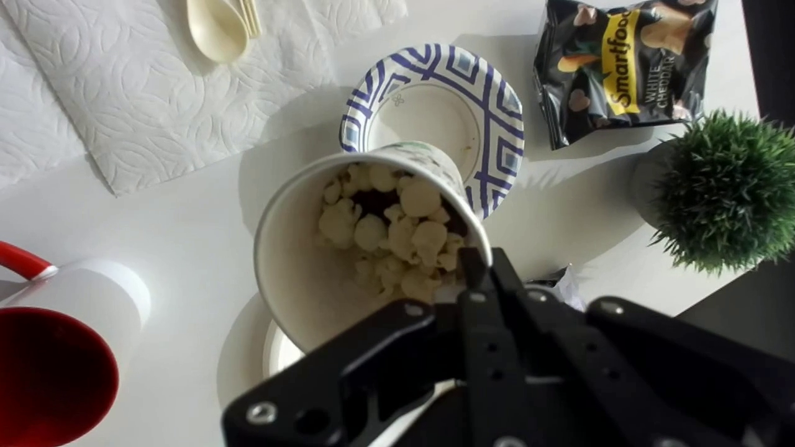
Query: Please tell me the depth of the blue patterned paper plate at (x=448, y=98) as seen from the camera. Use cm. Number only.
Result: 37.5
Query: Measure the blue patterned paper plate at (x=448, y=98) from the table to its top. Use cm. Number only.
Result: 3.7
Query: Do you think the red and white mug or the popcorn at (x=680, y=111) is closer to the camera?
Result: red and white mug
